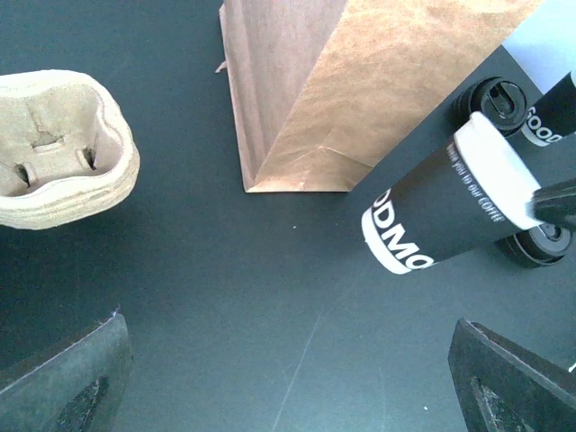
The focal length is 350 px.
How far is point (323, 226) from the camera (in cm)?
36.0
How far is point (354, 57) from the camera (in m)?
0.22
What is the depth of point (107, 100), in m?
0.25
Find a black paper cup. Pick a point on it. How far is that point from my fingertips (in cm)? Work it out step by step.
Where the fingertips would meet: pixel (291, 340), depth ≈ 9.6 cm
Black paper cup: pixel (464, 198), depth ≈ 21.9 cm
Forward = object depth − fingertip depth = 21.9 − 9.6 = 12.3 cm
Right of the fingertips ≈ 10.9 cm
Down from the fingertips ≈ -4.6 cm
Distance = √(forward² + right² + down²) = √(12.3² + 10.9² + (-4.6)²) = 17.1 cm
